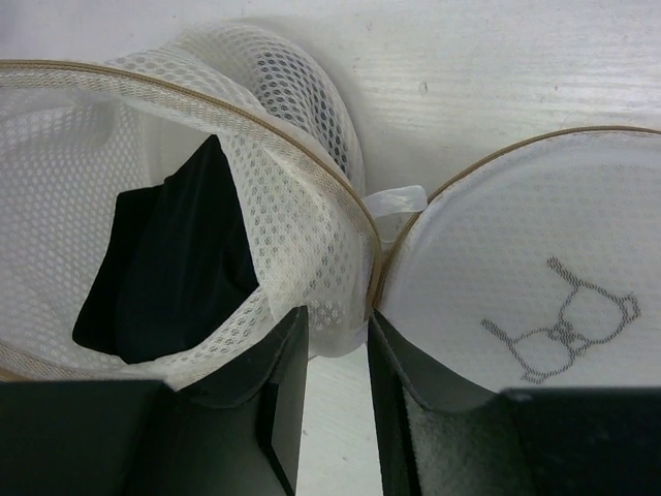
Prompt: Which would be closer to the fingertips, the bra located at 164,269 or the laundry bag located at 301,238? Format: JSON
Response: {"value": "laundry bag"}

